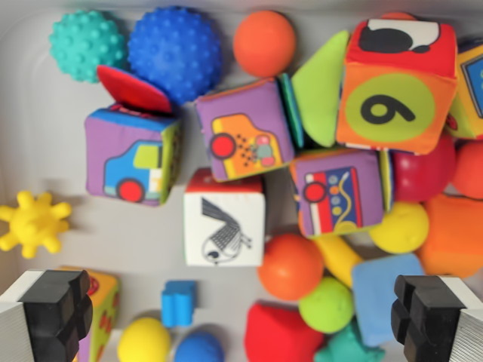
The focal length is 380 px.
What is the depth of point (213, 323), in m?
0.483
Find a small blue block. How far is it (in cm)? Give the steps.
Location: (179, 302)
Edges: (161, 304), (194, 304)
Apparent size = 194 - 161 = 33 px
Actual size ~ 3.8 cm
Distance = focal length * actual size / apparent size = 380 * 3.8 / 33 = 43.8 cm
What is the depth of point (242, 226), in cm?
36.7
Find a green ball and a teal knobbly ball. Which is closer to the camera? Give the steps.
Green ball: at (327, 305), depth ~ 41.6 cm
Teal knobbly ball: at (86, 44), depth ~ 34.4 cm
Compare the depths: 34.4 < 41.6
Answer: teal knobbly ball
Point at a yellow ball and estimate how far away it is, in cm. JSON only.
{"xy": [143, 341], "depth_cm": 43.7}
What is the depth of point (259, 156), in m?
0.348
